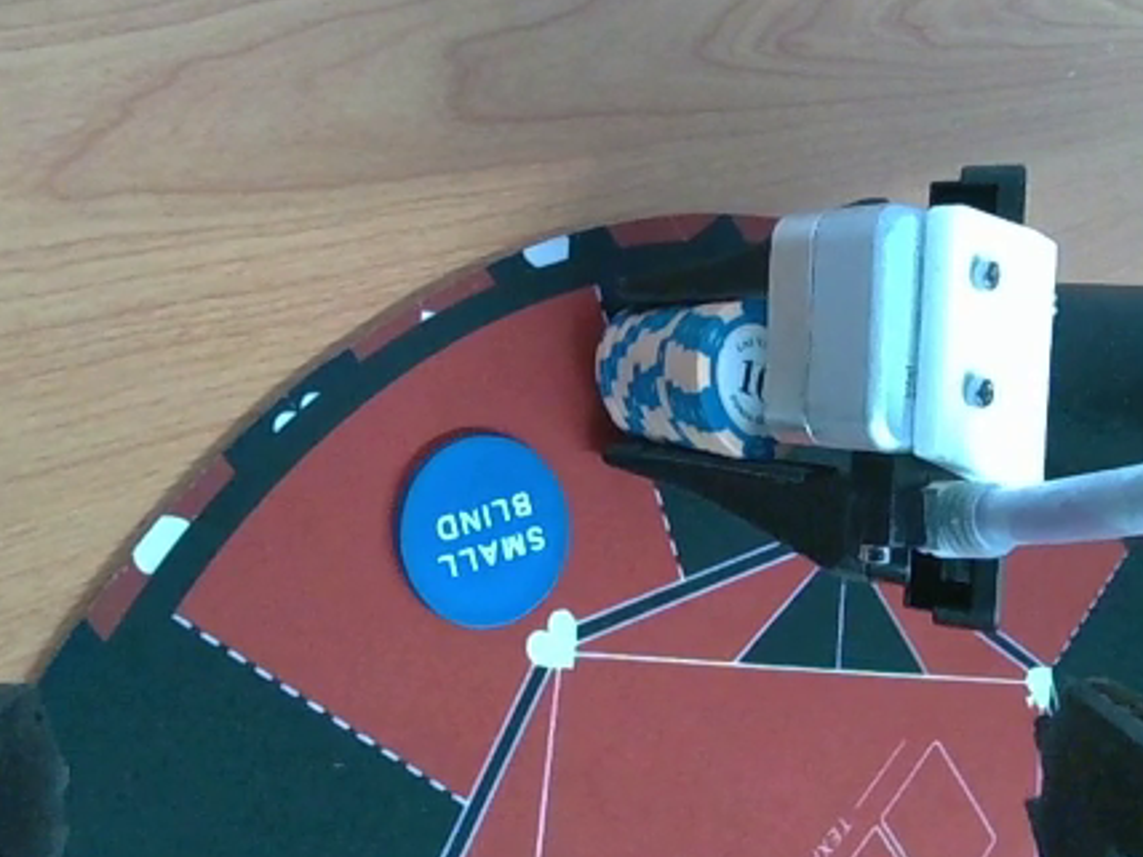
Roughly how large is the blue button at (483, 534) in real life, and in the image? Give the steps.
Real size: about 4.8 cm
Edges: (483, 436), (483, 626)
Size in the image = 626 - 436 = 190 px
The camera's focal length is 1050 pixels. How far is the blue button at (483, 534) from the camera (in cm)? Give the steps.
Distance from the camera = focal length * real size / size in the image = 1050 * 4.8 / 190 = 26.5 cm
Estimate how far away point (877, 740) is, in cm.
33.1
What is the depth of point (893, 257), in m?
0.173
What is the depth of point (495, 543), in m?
0.268
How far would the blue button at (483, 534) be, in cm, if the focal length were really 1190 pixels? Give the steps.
Distance from the camera = focal length * real size / size in the image = 1190 * 4.8 / 190 = 30.1 cm
